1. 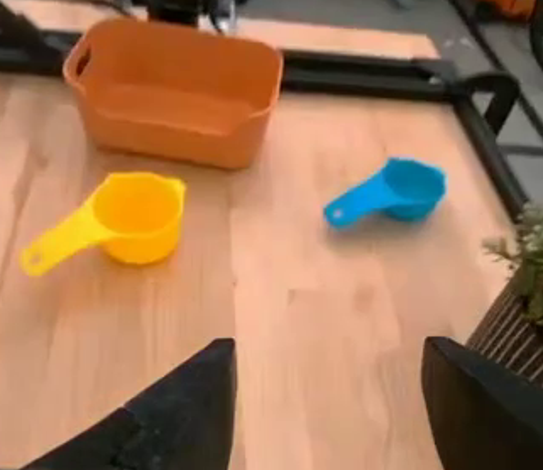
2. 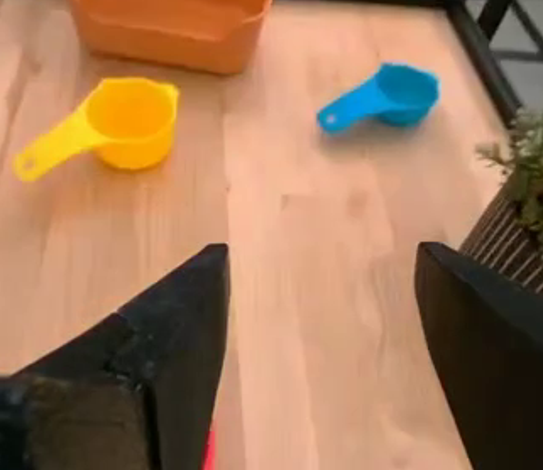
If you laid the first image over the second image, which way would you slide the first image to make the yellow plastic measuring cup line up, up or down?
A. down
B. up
B.

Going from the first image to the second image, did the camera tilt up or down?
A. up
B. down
B.

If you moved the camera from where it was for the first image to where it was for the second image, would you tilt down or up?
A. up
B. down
B.

